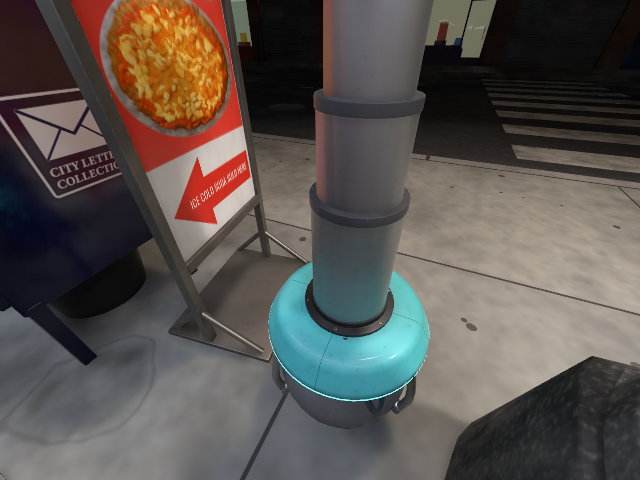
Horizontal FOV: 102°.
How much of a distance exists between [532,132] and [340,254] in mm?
4411

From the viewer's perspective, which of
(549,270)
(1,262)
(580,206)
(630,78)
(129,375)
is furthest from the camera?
(630,78)

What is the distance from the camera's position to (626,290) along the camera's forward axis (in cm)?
109.9

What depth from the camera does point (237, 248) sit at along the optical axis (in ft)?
4.386

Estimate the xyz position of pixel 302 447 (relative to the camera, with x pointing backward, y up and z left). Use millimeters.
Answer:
(-679, -547, 46)

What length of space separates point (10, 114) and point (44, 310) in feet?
1.644

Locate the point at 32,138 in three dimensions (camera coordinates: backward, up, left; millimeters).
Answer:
(-614, 242, 686)

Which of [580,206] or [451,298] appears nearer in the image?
[451,298]

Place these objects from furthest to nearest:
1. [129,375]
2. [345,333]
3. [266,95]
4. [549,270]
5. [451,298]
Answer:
[266,95] > [549,270] > [451,298] > [129,375] > [345,333]

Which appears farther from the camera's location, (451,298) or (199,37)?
(451,298)

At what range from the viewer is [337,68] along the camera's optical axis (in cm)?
28.0

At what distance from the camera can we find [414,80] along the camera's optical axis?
28.8cm

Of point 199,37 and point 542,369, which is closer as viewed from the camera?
point 199,37

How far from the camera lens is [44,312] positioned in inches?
28.16

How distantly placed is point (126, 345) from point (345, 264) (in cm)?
94.4

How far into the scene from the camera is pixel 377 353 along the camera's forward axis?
0.470 metres

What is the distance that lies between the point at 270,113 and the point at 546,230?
168.61 inches

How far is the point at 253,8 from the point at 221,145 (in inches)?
675.77

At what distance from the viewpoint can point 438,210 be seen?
1627 millimetres

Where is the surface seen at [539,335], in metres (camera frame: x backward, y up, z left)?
(-0.933, -0.346, -0.796)

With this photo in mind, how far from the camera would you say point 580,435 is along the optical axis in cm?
31.8

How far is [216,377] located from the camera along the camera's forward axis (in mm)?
822

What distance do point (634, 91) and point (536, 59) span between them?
17.926 ft
